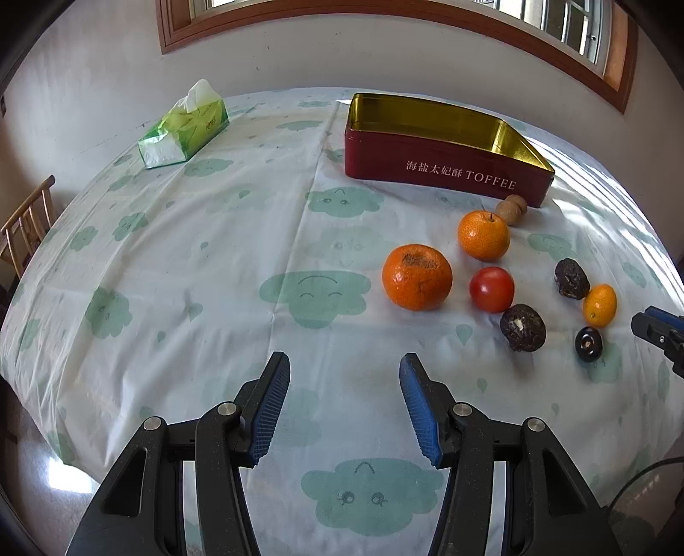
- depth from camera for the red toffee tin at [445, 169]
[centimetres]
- Around 22.2 cm
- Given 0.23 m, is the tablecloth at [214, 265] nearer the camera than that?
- Yes
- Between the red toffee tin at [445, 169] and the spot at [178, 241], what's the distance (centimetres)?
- Around 25.6 cm
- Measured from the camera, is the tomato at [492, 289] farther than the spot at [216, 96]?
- No
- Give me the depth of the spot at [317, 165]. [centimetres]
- Around 25.7 cm
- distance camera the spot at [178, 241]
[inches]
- Around 7.7 in
